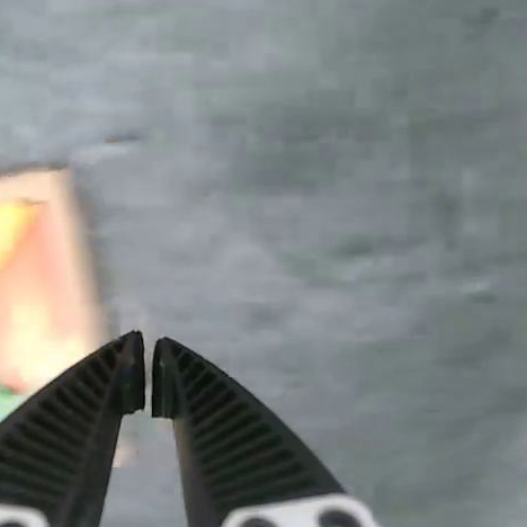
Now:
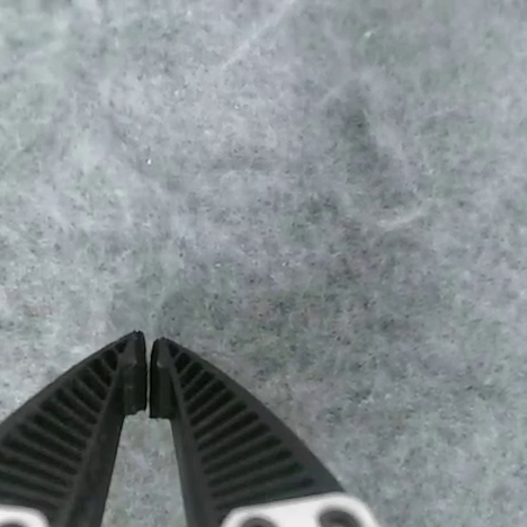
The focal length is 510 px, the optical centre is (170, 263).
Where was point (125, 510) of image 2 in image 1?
hidden
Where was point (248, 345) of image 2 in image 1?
[344, 364]
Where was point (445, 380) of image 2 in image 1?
[495, 385]
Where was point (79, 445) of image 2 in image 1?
on the gripper
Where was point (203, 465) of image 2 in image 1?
on the gripper
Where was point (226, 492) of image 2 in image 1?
on the gripper
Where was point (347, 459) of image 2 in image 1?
[416, 439]
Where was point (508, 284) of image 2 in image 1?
out of view
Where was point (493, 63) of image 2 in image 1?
out of view
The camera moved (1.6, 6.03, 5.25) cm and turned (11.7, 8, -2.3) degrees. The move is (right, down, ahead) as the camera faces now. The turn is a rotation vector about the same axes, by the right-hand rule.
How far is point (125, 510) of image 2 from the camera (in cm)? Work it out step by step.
Match in image 1: hidden, so can't triangulate
Depth by eye ~ 14.2 cm
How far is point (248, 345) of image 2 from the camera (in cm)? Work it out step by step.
Match in image 1: (344, 364)
Lens distortion: small
Corrected for the turn = (344, 364) rotated by (-11.7, -8, 2.3) degrees = (270, 478)
Parallax in y = 478 - 345 = 133 px
Pixels from centre = 478 - 263 = 215 px
Depth = (focal length * move down - pixels from centre * move ahead) / parallax = (510 * 6.03 - 215 * 5.25) / 133 = (3075.3 - 1128.75) / 133 = 1946.55 / 133 = 14.6 cm
